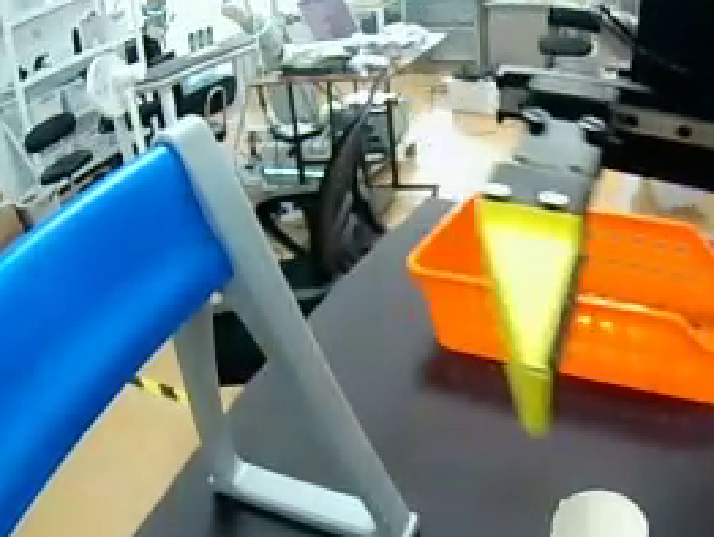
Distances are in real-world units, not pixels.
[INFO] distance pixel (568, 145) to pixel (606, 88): 22 mm.
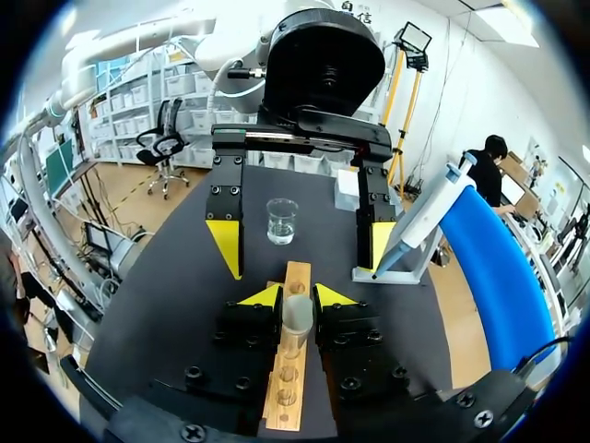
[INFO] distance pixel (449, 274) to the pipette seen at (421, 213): 1739 mm.
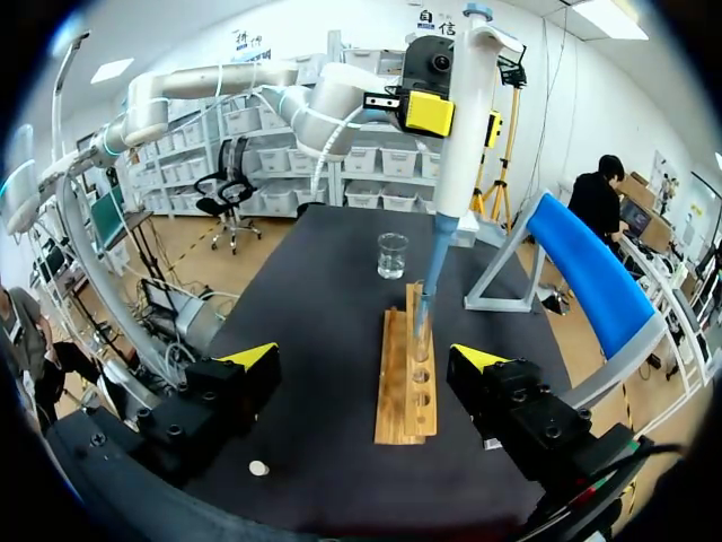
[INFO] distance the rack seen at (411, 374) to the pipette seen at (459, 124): 260 mm.
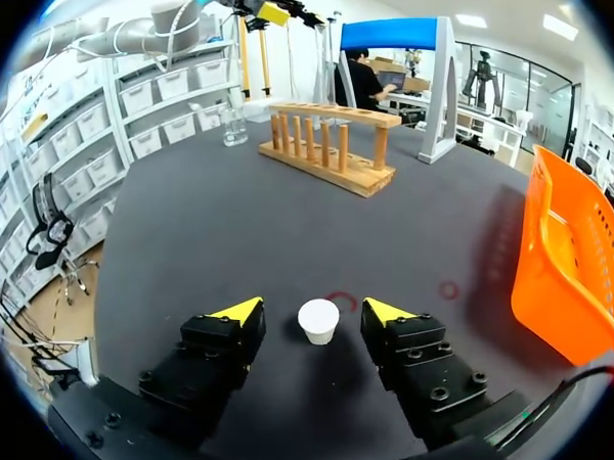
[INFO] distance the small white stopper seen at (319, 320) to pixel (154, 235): 228 mm.
